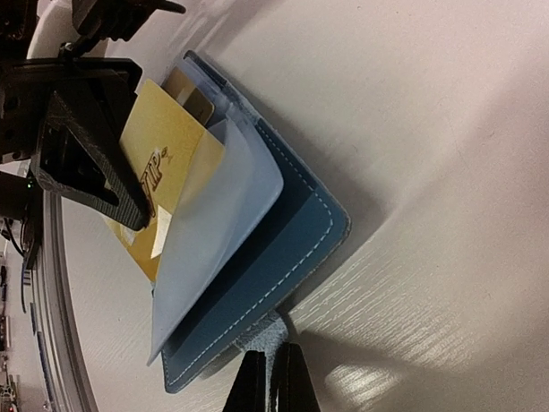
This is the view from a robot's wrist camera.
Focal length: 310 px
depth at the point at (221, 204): 0.111 m
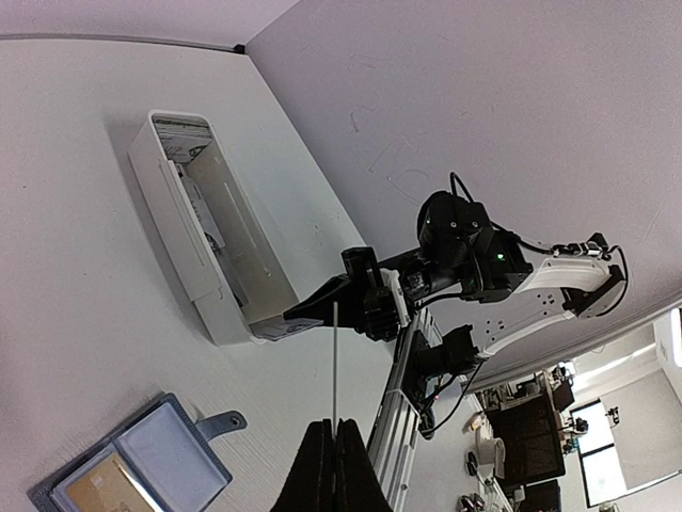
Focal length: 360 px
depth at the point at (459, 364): 0.649 m
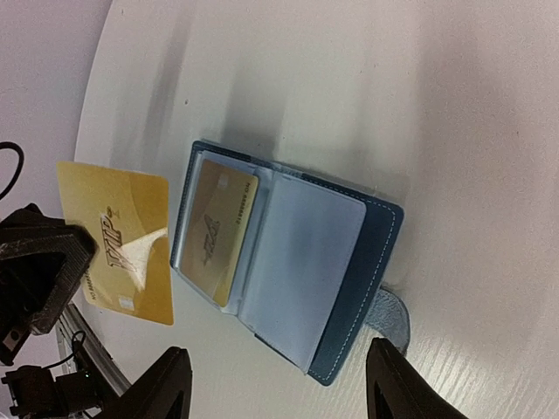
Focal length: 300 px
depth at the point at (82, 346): 0.392 m
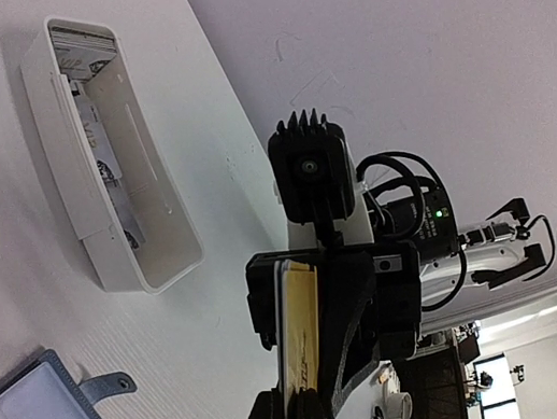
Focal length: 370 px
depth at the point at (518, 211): 0.410 m
